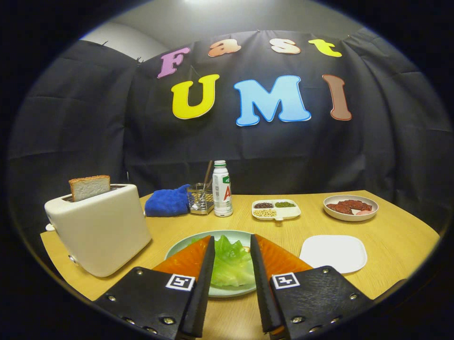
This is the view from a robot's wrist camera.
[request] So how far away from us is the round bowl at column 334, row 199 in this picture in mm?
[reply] 510
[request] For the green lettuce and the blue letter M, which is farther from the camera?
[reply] blue letter M
